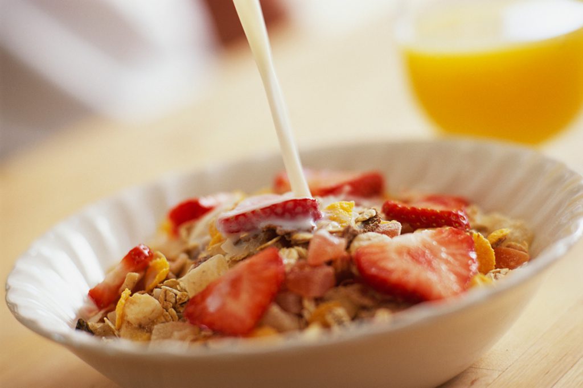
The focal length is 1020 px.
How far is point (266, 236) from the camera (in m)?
0.288
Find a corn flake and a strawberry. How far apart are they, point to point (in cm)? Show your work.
Corn flake: at (484, 254), depth ≈ 28.9 cm
Strawberry: at (419, 264), depth ≈ 26.8 cm
Difference across the image ≈ 2.1 cm
Depth difference = 28.9 − 26.8 = 2.1 cm
Straight-line distance = √(difference across the image² + depth difference²) = √(2.1² + 2.1²) = 3.0 cm
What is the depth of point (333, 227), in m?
0.285
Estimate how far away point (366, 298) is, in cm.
26.2
